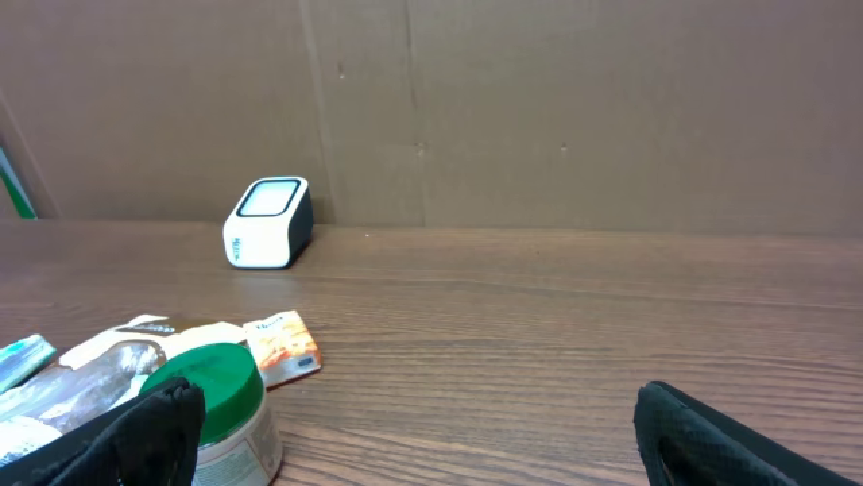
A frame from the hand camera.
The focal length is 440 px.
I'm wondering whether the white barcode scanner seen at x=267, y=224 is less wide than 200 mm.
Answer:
Yes.
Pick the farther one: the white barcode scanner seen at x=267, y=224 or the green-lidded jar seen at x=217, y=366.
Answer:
white barcode scanner
